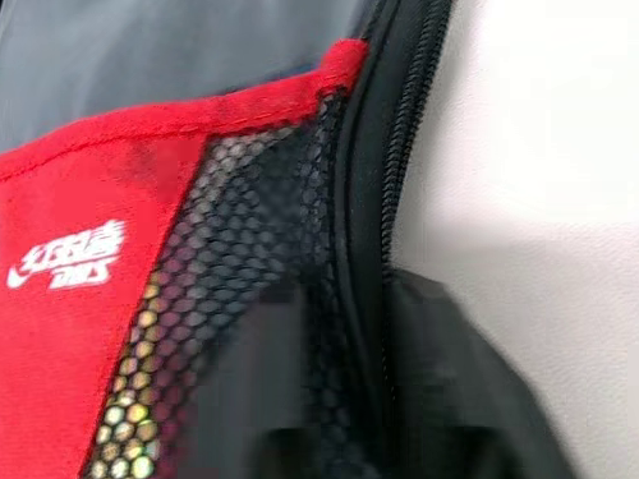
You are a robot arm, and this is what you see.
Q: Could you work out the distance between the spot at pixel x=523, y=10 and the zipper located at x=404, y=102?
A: Close to 49 mm.
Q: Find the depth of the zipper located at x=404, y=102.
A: Around 101 mm.
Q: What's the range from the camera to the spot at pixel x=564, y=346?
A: Depth: 98 mm.
